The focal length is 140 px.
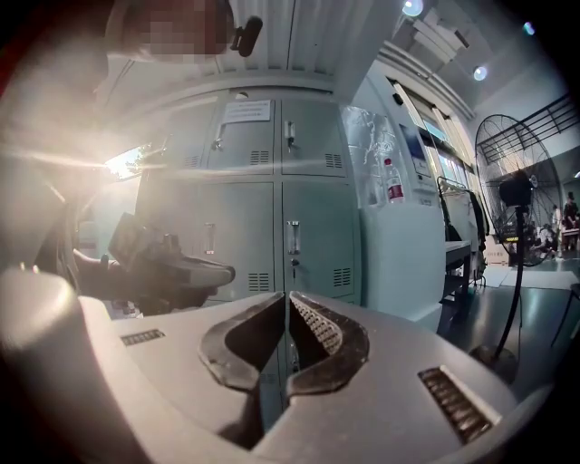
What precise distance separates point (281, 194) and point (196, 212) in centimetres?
32.0

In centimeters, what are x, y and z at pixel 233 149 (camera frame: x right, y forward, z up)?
(-22.3, 47.6, 31.8)

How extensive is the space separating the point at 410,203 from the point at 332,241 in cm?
39.0

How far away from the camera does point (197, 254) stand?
0.432 m

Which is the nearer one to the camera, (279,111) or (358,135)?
(279,111)

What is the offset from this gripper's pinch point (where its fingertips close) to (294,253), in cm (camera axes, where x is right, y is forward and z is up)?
(2.1, 34.0, -2.6)

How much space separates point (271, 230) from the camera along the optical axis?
0.460 m

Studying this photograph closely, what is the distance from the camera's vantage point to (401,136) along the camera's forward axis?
1.038 metres

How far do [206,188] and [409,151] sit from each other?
5.674ft

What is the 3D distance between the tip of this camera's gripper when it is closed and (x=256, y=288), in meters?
0.377

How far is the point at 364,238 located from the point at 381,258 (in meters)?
0.098

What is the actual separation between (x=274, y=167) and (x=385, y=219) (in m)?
0.453

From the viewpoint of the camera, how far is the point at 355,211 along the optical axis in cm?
49.1

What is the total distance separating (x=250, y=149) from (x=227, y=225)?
1.012 ft

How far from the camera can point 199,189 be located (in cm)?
45.2

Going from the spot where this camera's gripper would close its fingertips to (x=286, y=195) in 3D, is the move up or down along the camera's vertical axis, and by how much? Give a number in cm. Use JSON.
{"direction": "up", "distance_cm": 17.3}

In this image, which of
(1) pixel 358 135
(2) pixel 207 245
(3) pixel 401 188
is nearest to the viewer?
(2) pixel 207 245

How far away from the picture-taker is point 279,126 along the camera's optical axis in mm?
502

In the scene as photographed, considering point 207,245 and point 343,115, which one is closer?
point 207,245

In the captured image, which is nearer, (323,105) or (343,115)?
(323,105)

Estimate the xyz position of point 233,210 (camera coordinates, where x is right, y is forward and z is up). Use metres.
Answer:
(-0.196, 0.456, 0.065)

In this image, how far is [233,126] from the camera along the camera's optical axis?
0.485 meters

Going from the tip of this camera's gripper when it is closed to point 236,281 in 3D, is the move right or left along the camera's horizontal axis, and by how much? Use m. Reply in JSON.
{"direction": "left", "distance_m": 0.176}

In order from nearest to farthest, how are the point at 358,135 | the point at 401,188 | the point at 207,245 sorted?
the point at 207,245, the point at 401,188, the point at 358,135

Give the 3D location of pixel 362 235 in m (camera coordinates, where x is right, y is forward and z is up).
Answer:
(0.286, 0.499, -0.023)

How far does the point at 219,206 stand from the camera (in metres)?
0.453

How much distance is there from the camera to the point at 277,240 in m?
0.459
